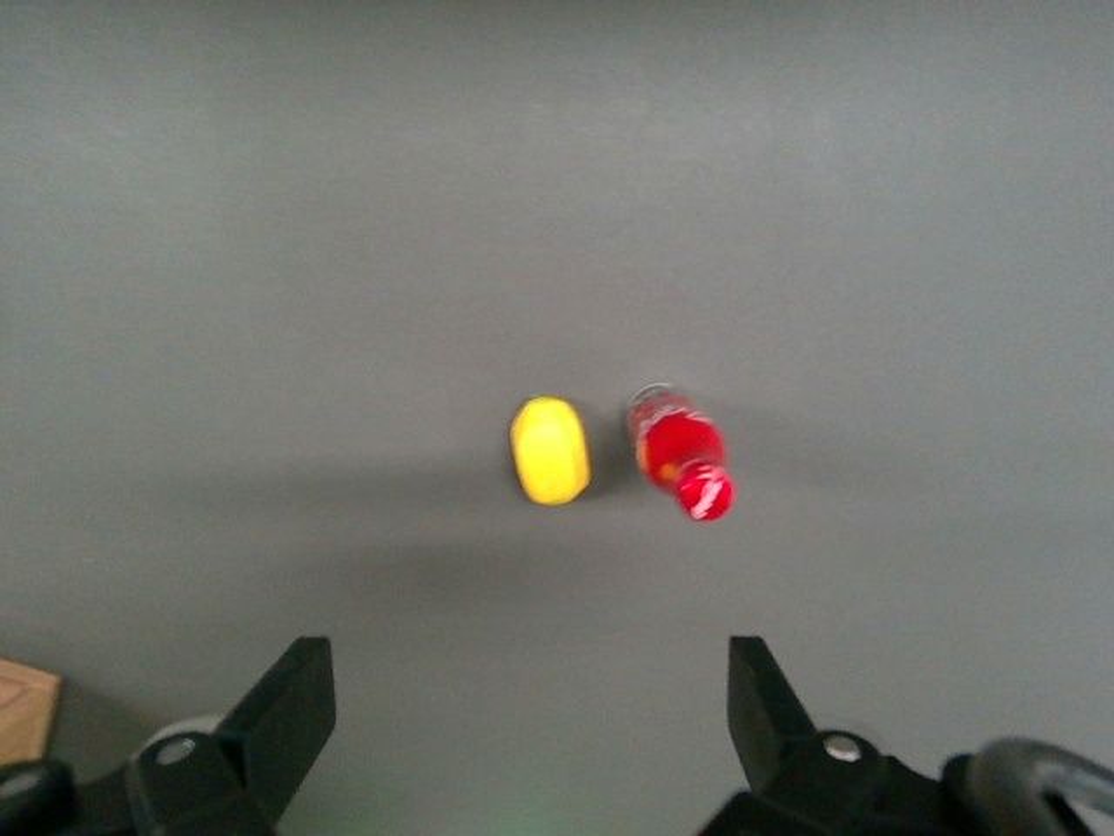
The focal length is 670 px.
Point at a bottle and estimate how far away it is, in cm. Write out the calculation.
Pixel: (679, 443)
Opposite edges: (652, 482), (711, 423)
Span in the image = sqrt((711 - 652)**2 + (482 - 423)**2) = 83 px
True span ~ 4.9 cm
Distance = focal length * true span / span in the image = 670 * 4.9 / 83 = 39.6 cm
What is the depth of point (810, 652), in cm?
55.6
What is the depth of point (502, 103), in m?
0.461
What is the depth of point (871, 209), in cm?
48.0
